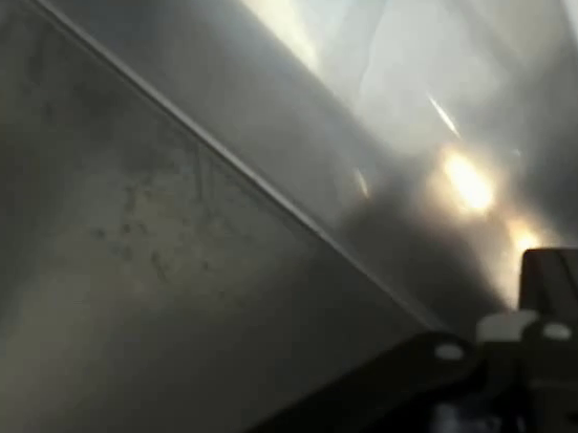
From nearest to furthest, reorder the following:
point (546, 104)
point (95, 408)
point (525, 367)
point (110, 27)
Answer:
1. point (525, 367)
2. point (95, 408)
3. point (110, 27)
4. point (546, 104)

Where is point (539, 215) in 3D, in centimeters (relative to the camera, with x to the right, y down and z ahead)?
(9.8, 0.0, 29.1)

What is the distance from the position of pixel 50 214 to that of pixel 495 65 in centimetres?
15.3

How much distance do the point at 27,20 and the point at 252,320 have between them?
9.7 cm

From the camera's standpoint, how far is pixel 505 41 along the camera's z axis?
24.6 centimetres

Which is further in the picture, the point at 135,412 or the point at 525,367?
the point at 135,412

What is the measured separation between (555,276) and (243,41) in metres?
0.13

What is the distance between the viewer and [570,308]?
131 mm

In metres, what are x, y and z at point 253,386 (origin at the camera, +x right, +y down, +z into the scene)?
(-0.008, 0.039, 0.179)

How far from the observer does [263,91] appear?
0.25 metres

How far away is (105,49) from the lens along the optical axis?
234 mm

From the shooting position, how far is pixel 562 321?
125 mm

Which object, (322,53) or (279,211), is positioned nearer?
(322,53)

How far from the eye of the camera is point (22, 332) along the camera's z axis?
0.438ft

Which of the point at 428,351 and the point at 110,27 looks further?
the point at 110,27

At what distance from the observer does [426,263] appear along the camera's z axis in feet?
0.98

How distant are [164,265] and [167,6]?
0.279 ft

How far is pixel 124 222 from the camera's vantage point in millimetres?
183

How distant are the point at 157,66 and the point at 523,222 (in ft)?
0.48

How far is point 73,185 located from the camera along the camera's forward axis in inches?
6.97

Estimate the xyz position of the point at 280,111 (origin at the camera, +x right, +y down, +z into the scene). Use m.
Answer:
(-0.002, -0.034, 0.253)

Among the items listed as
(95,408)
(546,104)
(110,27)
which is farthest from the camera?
(546,104)

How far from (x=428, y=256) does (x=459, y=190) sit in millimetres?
32
